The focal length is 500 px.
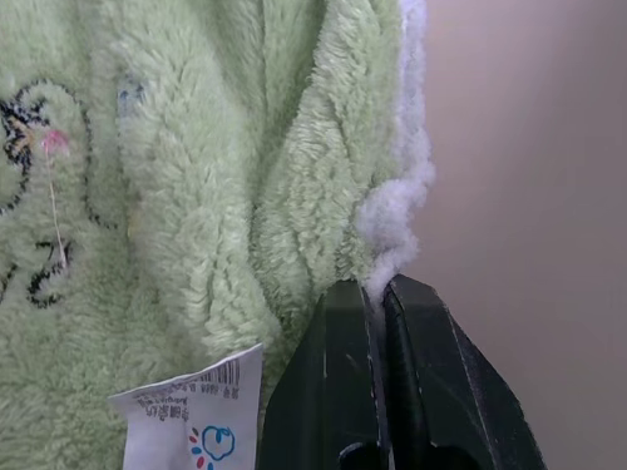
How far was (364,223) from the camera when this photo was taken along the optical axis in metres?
0.09

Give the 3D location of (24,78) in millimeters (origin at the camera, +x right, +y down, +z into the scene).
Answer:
(-57, -31, 99)

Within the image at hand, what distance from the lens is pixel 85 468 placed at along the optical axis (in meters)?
0.10

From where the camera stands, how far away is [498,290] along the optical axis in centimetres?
9.4

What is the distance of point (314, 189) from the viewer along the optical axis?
92mm

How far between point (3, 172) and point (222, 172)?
45 millimetres

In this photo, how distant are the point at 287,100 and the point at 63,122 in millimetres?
44

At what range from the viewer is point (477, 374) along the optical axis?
6.8 cm

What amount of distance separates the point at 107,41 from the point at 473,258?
0.08m

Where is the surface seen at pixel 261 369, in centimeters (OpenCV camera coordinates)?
(-0.9, 2.4, 8.8)

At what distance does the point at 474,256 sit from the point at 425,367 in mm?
35

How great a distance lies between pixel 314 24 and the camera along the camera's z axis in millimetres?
97

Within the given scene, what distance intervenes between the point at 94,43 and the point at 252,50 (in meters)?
0.03

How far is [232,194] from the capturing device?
0.305 ft

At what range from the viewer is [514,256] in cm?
9.7

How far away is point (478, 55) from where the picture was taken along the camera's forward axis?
0.349 ft

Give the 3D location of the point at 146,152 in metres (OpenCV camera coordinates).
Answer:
(-0.030, -0.015, 0.091)

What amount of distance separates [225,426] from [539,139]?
8.7 cm
